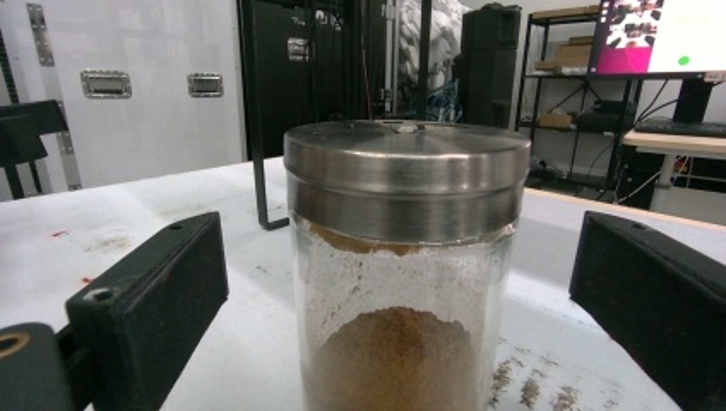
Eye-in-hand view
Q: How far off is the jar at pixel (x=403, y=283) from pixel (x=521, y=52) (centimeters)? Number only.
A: 328
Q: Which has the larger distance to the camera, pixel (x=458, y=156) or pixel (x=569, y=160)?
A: pixel (x=569, y=160)
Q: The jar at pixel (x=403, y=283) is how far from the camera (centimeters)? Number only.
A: 6
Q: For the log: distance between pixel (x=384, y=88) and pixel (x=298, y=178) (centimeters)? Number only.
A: 248
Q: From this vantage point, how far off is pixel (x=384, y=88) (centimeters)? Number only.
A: 243
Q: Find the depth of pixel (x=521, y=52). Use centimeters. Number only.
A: 287
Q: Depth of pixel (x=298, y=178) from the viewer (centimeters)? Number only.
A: 7
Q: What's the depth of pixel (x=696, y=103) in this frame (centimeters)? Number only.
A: 119
